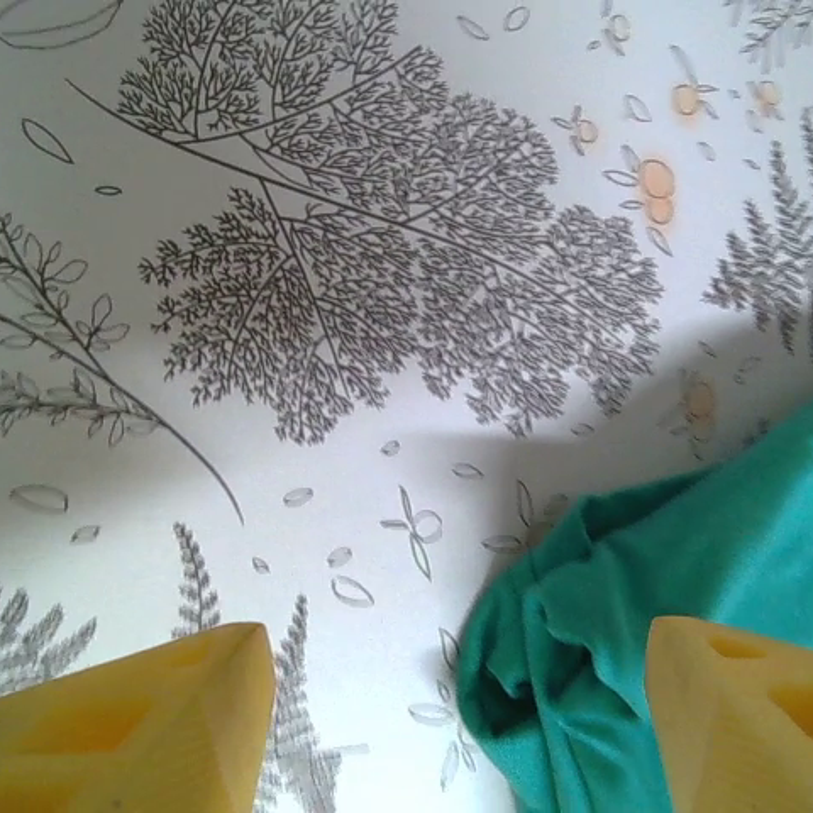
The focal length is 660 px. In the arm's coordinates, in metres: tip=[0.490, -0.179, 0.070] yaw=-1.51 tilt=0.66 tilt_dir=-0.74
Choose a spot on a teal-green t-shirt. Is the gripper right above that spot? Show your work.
Teal-green t-shirt: pixel (578, 644)
Going straight down, the gripper lands at: (346, 573)
Error right in the picture ≈ 0.040 m
Error up in the picture ≈ -0.014 m
Picture right, in the arm's axes = (cos(yaw), sin(yaw)) = (cos(-1.51), sin(-1.51)) = (0.061, -0.998)
Picture up, in the arm's axes = (-sin(yaw), cos(yaw)) = (0.998, 0.061)
Move = error right × picture right + error up × picture up = 0.040 × (0.061, -0.998) + (-0.014) × (0.998, 0.061) = (-0.012, -0.041) m
Target = tip + move = (0.490, -0.179) + (-0.012, -0.041) = (0.478, -0.220) m
Length of the move = √((-0.012)² + (-0.041)²) = 0.043 m
Lined up (within 0.02 m)? 0.043 ≥ 0.02, so no
